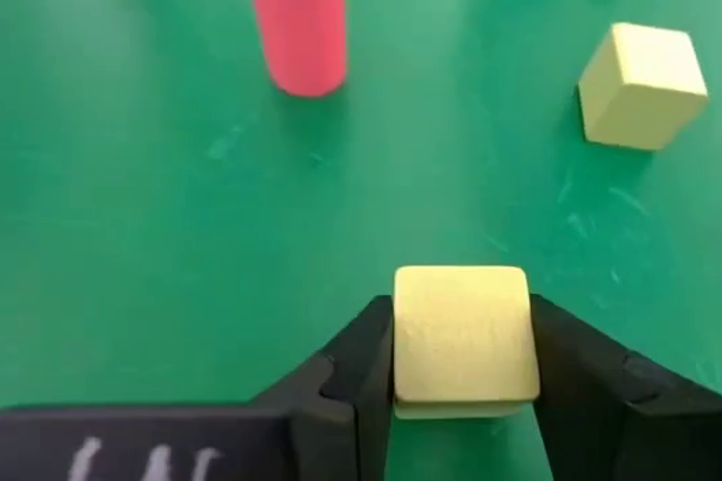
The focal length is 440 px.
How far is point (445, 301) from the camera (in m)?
0.093
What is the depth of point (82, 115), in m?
0.151
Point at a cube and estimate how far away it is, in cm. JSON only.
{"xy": [644, 97], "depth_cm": 14.5}
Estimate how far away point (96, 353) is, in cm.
11.7
